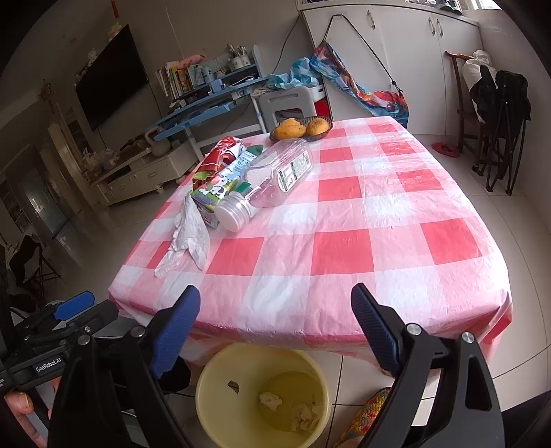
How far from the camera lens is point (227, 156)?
0.272 m

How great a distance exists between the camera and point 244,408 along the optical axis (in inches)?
13.55

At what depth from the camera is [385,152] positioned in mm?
297

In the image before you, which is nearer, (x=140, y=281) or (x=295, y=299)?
(x=295, y=299)

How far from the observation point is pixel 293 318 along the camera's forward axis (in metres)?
0.154

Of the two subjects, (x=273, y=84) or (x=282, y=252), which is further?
(x=273, y=84)

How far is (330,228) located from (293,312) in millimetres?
96

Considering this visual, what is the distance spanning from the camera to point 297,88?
3.159 ft

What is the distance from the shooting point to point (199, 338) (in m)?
0.326

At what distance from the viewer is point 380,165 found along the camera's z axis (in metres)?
0.276

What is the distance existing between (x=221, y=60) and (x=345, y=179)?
1490 mm

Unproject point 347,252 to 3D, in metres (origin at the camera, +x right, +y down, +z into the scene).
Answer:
(0.066, 0.019, 0.186)

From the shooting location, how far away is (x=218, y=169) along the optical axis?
25.8cm

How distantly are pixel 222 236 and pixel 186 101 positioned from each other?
5.143ft

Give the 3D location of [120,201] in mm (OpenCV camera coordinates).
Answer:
(-1751, -342, 1903)

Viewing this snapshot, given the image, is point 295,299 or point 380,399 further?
point 380,399

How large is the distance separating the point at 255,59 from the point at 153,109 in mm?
1084

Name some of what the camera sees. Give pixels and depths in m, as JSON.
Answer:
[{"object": "carton", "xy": [220, 188], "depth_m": 0.254}, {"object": "tabletop", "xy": [344, 247], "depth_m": 0.190}]
